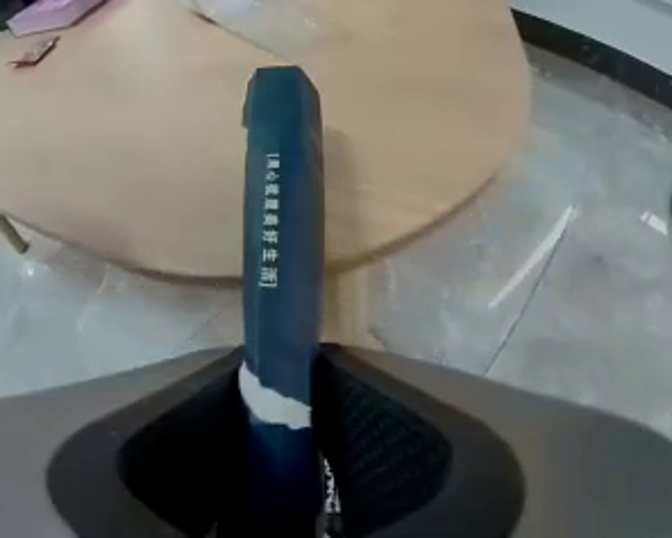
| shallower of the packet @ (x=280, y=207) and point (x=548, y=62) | the packet @ (x=280, y=207) |
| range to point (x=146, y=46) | 10 inches |
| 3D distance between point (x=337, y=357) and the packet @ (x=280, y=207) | 2 inches |
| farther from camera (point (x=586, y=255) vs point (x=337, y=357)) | point (x=586, y=255) |
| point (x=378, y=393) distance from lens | 4 inches |
